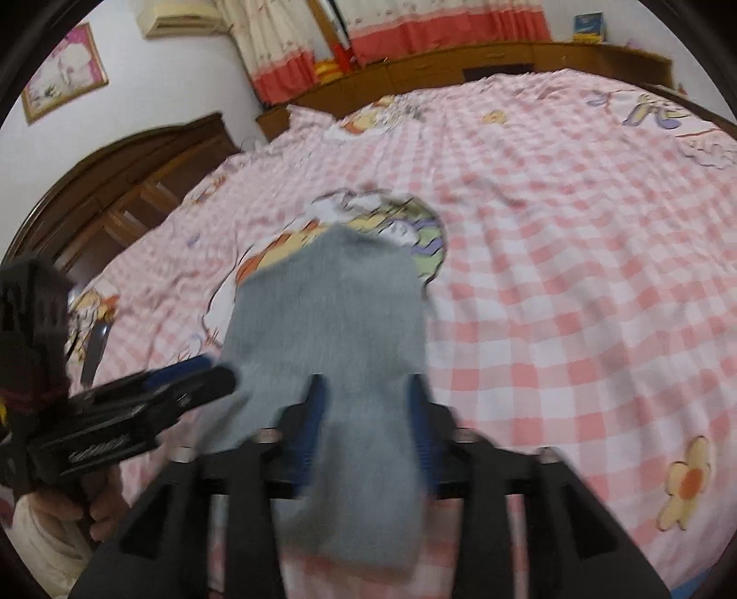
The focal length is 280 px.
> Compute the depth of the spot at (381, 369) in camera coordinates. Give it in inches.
The spot at (381, 369) lies at roughly 6.4 in from the camera.
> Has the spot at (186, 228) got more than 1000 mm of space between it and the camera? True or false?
False
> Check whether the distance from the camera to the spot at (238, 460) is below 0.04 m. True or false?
False
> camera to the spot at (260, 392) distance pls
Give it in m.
Relative to the camera, the spot at (260, 392) sits at a depth of 0.172 m.
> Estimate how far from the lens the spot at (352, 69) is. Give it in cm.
The z-distance from the camera to the spot at (352, 69) is 170.0 cm.
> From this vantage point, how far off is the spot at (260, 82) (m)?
From the lens, the spot at (260, 82) is about 1.698 m away.
